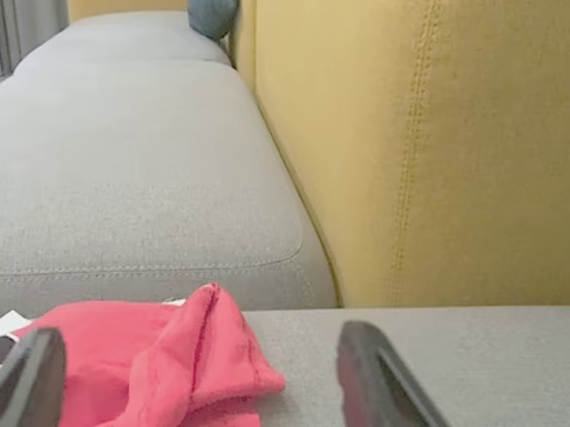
1. I'd like to know which is nearer the camera: point column 198, row 308 or point column 350, row 19.
Point column 198, row 308.
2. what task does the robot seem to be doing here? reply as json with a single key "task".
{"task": "picking up a piece of cloth from a sofa"}
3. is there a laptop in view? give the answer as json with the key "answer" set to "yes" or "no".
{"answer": "no"}
4. Would you say the yellow armrest at column 506, row 73 sits under 100 centimetres away from the camera? Write 1 for yes and 0 for no.
1
5. Checking: how far is point column 107, row 62 from my camera right now?
Roughly 153.5 centimetres.
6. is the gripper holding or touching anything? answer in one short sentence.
it doesn't seem to be holding anything, as its fingers are open.
